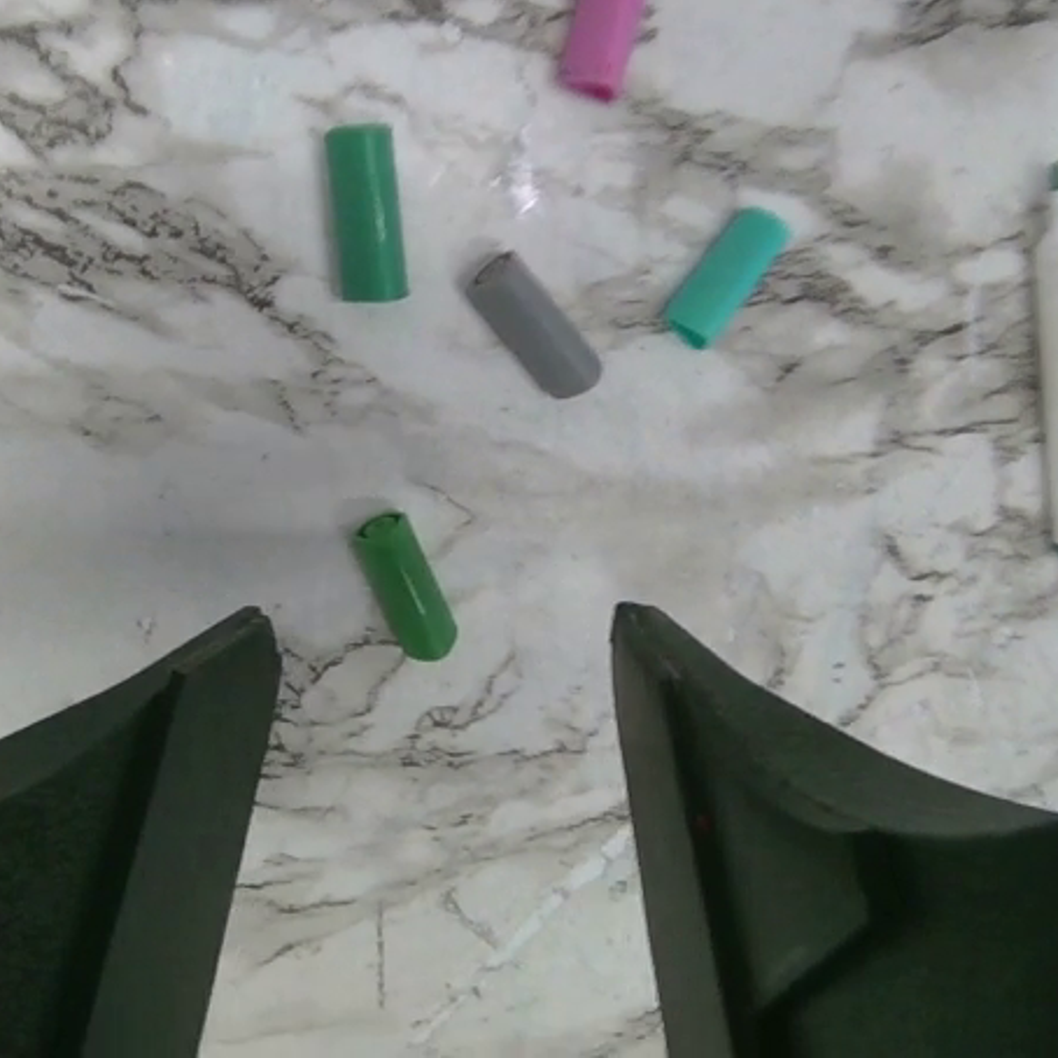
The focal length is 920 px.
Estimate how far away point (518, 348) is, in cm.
18.4
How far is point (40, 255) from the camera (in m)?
0.153
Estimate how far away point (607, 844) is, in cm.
23.6
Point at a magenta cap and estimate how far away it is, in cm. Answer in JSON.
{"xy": [614, 33], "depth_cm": 16.8}
